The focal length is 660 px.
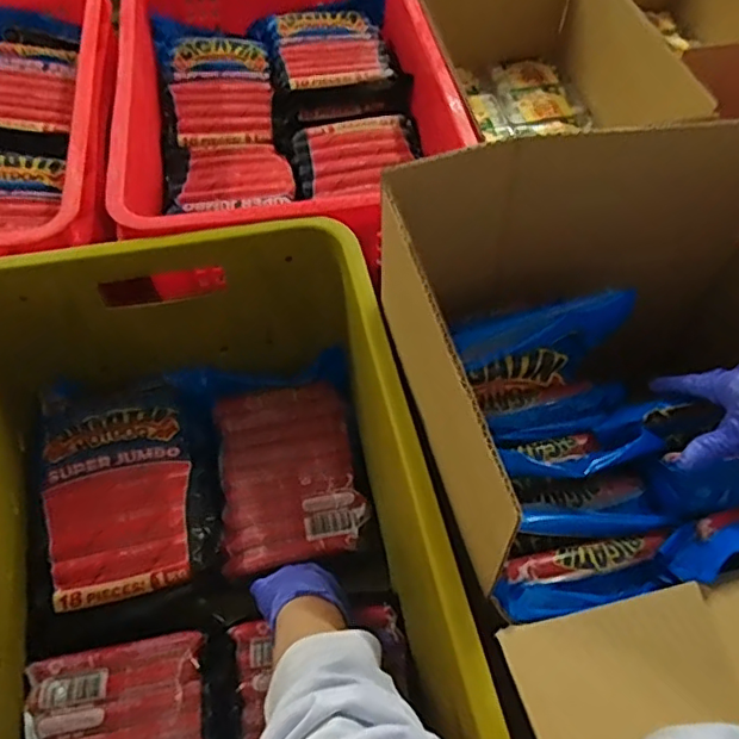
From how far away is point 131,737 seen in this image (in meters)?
0.533

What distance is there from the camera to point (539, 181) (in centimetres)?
51.0

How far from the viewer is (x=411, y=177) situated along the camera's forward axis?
1.530 ft

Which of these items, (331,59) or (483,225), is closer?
(483,225)

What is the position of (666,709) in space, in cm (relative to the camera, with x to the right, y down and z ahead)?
(16.1, 18.5, 36.0)

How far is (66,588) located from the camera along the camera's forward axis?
56.6 cm

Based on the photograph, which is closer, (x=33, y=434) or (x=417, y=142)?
(x=33, y=434)

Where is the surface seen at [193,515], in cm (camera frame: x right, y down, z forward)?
(-16.3, 13.5, 61.4)

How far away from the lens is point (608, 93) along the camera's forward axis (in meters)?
0.913

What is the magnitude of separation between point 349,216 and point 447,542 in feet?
1.040

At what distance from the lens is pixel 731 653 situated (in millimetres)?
383

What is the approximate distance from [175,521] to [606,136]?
0.481 m

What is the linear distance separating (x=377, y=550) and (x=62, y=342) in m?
0.361

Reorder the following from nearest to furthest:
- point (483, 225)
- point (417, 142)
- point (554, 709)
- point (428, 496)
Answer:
point (554, 709) → point (428, 496) → point (483, 225) → point (417, 142)

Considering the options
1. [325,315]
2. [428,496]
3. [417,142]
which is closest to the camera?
[428,496]

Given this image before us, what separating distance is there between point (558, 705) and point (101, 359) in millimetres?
510

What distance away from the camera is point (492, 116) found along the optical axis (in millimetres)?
938

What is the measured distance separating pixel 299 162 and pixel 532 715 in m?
0.611

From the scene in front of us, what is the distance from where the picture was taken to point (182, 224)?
1.963ft

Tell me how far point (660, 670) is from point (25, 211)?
0.709m

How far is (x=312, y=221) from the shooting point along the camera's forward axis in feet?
1.934

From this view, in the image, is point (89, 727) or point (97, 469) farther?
point (97, 469)

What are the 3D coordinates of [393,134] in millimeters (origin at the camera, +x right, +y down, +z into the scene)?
(29, -280, 789)
